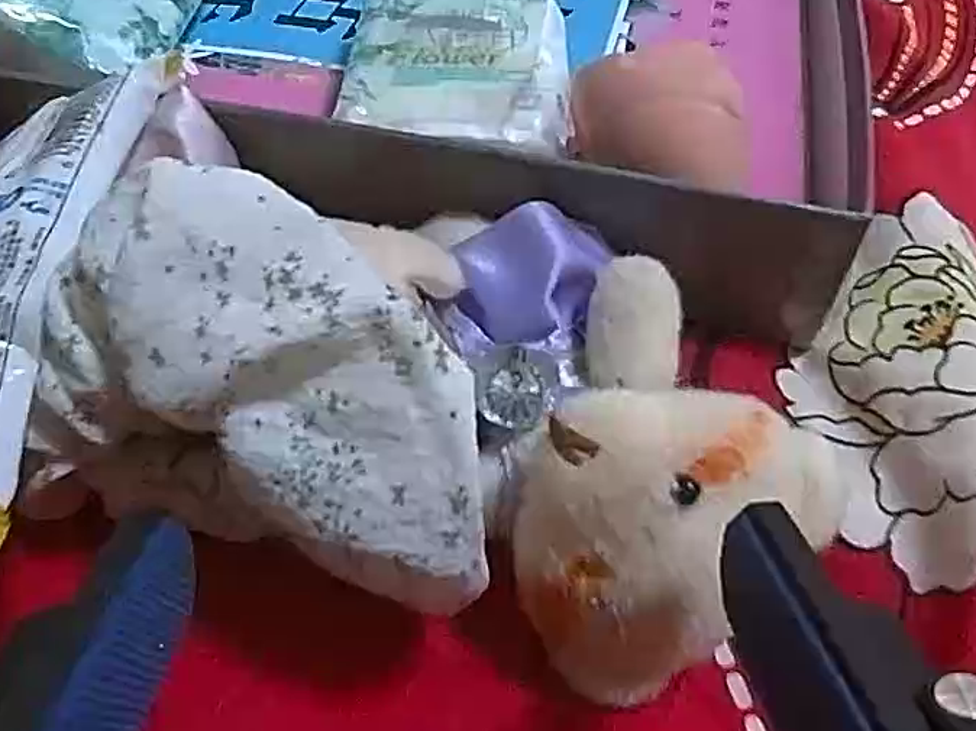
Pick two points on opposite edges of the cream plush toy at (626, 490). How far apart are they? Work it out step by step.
Actual span ≈ 4.9 cm
Edges: (518, 595), (728, 393)
Span in pixels = sqrt((728 - 518)^2 + (595 - 393)^2) = 291 px
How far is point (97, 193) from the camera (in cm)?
15.9
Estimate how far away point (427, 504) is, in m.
0.117
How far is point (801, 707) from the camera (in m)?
0.084
